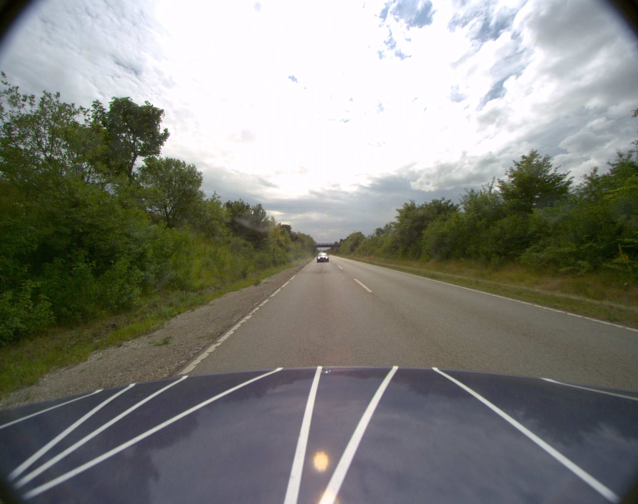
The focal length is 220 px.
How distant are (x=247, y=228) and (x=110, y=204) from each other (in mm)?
19566

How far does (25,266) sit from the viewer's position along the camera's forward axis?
5.88m

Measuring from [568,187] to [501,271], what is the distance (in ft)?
20.1

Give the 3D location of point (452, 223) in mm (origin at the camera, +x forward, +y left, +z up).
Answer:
(17851, -10540, 2447)

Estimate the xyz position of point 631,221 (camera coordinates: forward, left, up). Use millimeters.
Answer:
(7291, -10146, 1062)

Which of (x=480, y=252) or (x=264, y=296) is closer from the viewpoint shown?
(x=264, y=296)

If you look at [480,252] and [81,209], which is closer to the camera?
[81,209]

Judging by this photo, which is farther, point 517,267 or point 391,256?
point 391,256

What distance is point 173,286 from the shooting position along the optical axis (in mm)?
9231

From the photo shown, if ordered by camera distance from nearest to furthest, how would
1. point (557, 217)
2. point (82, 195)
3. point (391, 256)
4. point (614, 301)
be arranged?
point (82, 195), point (614, 301), point (557, 217), point (391, 256)

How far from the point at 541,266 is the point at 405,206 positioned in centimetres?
2027

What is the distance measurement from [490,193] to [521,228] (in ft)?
15.2

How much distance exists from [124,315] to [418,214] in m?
26.1

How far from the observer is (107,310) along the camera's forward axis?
5989 millimetres

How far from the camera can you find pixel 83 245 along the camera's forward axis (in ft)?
19.8

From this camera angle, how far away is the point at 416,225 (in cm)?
2485

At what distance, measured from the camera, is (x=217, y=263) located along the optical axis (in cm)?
1416

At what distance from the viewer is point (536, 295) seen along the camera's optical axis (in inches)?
298

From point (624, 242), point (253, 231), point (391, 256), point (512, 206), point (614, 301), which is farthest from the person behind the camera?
point (391, 256)

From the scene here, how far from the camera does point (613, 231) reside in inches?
309

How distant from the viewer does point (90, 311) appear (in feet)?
17.4

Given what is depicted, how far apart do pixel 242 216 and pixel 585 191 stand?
25.6 m

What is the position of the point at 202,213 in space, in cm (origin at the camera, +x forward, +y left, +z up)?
(1590, 838, 293)
